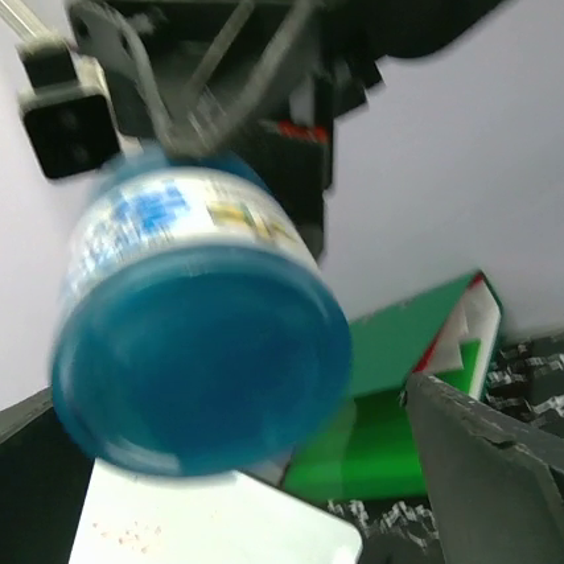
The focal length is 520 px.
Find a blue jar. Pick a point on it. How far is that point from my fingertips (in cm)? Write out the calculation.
Where the fingertips would meet: at (259, 388), depth ≈ 14.9 cm
Blue jar: at (204, 353), depth ≈ 10.2 cm
Forward = object depth - fingertip depth = 10.2 - 14.9 = -4.7 cm
Right of the fingertips ≈ -1.0 cm
Down from the fingertips ≈ -1.3 cm
Total distance = √(forward² + right² + down²) = √((-4.7)² + (-1.0)² + (-1.3)²) = 5.0 cm
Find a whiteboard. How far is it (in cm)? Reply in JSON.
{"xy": [221, 555], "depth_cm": 57.5}
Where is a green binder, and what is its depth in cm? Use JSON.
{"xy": [353, 472], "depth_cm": 72.2}
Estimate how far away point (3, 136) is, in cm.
74.8
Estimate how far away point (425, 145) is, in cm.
65.6
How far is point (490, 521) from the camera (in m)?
0.101
